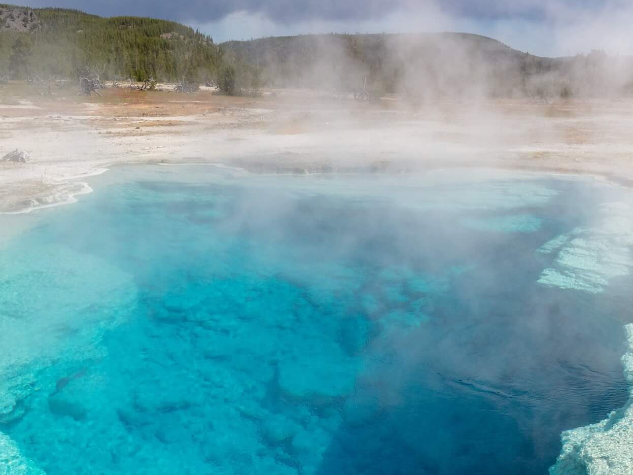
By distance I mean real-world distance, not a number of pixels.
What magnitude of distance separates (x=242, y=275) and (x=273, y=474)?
479 cm

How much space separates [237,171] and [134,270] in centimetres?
821

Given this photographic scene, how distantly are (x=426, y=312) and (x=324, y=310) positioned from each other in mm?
1437

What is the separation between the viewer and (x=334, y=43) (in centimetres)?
6202

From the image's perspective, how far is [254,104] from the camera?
4193 centimetres

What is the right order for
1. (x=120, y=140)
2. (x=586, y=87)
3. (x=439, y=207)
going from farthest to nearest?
(x=586, y=87)
(x=120, y=140)
(x=439, y=207)

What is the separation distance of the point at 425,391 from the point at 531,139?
17.5m

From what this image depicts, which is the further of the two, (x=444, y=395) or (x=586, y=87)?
(x=586, y=87)

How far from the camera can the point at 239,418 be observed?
6.09m

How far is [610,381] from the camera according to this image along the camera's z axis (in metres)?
5.77

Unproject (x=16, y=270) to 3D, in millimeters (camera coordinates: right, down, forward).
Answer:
(-4470, 549, 9762)

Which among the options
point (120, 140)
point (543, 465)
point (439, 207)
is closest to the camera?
point (543, 465)

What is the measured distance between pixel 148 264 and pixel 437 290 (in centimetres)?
486

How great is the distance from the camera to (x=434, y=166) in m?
17.6

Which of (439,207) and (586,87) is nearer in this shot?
(439,207)

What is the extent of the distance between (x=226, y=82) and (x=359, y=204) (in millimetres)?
40802

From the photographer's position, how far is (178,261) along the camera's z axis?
418 inches

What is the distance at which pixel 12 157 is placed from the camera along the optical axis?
17686 millimetres

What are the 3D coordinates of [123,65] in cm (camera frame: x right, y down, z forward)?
(-1923, -1743, 6613)

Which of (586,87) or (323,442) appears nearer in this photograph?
(323,442)

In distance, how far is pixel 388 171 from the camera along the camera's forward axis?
17.2m

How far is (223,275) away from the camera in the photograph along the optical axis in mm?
9858

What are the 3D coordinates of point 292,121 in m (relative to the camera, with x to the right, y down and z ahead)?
(-1.00, -5.76, 30.88)
